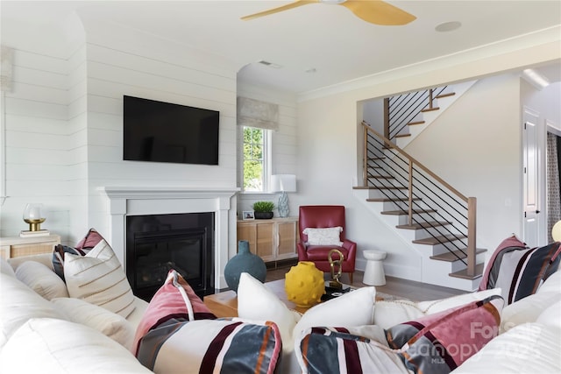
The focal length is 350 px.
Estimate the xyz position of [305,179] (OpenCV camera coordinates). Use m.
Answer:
(0.44, -0.14, 6.12)

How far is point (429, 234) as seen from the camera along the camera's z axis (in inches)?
215

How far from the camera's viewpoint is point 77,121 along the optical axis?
11.8 feet

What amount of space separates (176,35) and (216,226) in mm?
2228

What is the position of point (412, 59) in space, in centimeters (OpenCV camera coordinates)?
(166, -161, 442)

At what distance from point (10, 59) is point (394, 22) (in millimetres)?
3591

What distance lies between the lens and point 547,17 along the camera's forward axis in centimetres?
336

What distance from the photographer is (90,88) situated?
11.3ft

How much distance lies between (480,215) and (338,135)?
2426 mm

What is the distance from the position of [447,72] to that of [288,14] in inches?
88.9

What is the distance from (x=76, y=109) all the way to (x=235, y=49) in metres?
1.84

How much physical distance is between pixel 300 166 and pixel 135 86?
320 cm

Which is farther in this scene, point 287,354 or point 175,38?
point 175,38

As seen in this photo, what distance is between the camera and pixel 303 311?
2359 millimetres

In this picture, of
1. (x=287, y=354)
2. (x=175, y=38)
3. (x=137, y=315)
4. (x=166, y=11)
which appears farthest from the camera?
(x=175, y=38)

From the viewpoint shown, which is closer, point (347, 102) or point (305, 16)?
point (305, 16)

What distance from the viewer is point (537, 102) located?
5.59 meters

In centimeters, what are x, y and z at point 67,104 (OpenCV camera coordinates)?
(-229, -89, 378)

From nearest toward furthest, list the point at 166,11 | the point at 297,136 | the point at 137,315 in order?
the point at 137,315, the point at 166,11, the point at 297,136

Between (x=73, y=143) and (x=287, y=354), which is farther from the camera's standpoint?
(x=73, y=143)

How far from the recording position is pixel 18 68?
3.48 m

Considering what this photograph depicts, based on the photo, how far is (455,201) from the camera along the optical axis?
5.49 m

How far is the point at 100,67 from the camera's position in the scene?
349cm
